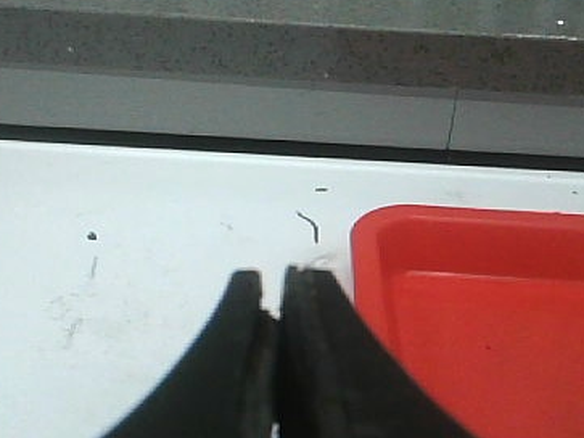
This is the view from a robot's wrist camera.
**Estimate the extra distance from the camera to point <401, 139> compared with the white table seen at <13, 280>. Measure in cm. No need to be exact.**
14cm.

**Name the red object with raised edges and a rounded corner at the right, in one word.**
Tray

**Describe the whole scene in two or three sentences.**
A blurry, dark two-fingered gripper reaches in from the bottom of the photo over a scuffed white surface. A red tray with a rounded corner lies on the right, partly cut off by the edge of the photo. Behind the white surface are a dark strip, a grey band and a speckled grey ledge.

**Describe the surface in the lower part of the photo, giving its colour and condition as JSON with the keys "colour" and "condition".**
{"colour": "white", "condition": "marked with small dark specks and scuffs"}

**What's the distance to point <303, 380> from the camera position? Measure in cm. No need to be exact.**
10cm.

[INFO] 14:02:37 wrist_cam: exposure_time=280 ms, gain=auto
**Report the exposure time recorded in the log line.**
280 ms

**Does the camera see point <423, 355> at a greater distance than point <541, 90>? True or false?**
False.

